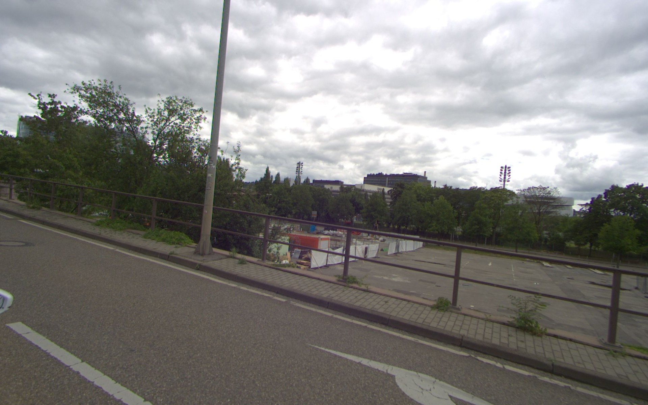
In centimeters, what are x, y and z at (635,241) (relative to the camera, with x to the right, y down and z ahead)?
(5706, 537, 6135)

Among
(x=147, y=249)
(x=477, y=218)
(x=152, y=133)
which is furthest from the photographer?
(x=477, y=218)

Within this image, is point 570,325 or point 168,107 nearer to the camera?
point 168,107

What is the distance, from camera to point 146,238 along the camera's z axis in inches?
346

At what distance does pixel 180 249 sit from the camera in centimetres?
788

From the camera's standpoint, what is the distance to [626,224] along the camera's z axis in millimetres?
61890

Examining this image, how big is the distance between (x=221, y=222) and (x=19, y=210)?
7.80 m

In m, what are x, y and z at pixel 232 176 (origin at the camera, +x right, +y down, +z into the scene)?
(-2.98, -1.07, 10.62)

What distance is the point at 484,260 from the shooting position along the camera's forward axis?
55612mm

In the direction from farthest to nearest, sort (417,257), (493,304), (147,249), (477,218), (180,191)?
1. (477,218)
2. (417,257)
3. (493,304)
4. (180,191)
5. (147,249)

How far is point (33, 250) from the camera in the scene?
6.69m

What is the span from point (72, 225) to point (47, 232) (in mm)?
977

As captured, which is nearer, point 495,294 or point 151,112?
point 151,112

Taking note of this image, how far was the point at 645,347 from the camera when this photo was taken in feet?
61.1

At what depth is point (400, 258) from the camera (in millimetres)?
48723

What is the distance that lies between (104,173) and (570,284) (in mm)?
47321

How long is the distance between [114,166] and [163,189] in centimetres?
363

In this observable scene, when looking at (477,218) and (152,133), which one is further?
(477,218)

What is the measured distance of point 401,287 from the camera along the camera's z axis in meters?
27.9

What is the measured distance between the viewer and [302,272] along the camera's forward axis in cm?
3013

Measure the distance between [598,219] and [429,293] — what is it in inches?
2952

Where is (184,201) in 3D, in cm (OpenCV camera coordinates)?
(-440, -31, 1039)

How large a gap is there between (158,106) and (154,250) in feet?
26.4
